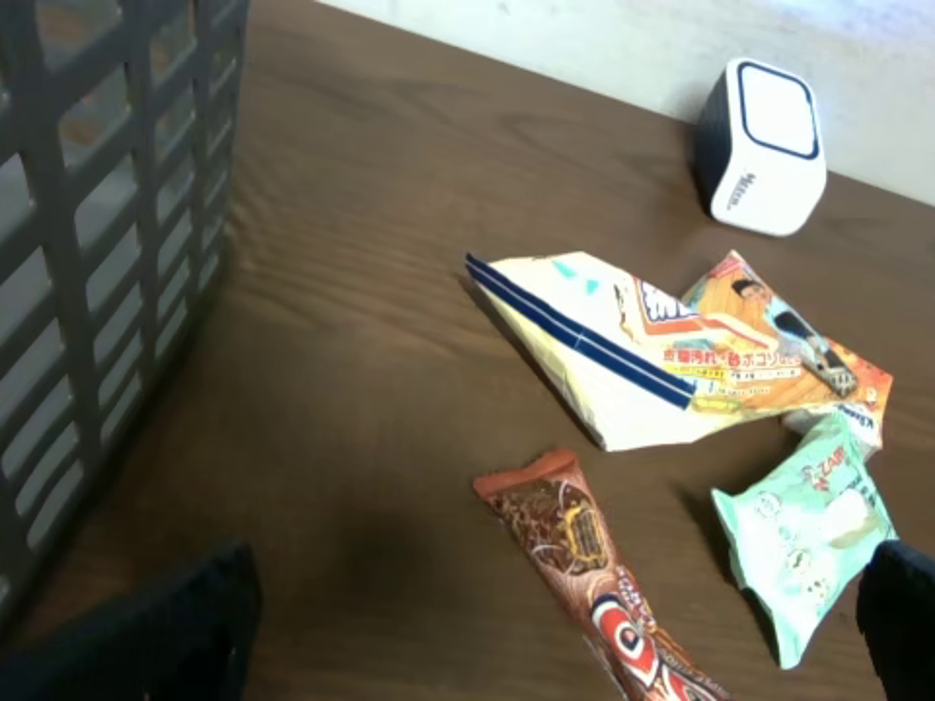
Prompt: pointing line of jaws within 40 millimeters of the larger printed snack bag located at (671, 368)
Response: no

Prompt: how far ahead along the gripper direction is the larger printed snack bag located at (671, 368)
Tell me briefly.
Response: Still 199 millimeters.

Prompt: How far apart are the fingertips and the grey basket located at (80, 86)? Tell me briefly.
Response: I'd put it at 125 millimeters.

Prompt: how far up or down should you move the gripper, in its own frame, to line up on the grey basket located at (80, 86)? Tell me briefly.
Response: It's 65 millimeters up in the gripper's frame.

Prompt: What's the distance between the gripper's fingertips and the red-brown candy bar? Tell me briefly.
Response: 180 millimeters.

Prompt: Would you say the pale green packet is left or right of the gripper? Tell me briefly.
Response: Right.

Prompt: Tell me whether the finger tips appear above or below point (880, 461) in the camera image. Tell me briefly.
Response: In the camera image, the finger tips are below point (880, 461).

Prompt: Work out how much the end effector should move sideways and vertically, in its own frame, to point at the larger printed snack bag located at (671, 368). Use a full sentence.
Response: The gripper should go 56 millimeters to the right and 69 millimeters down.

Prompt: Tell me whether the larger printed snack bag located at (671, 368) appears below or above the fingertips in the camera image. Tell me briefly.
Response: The larger printed snack bag located at (671, 368) appears above the fingertips in the camera image.

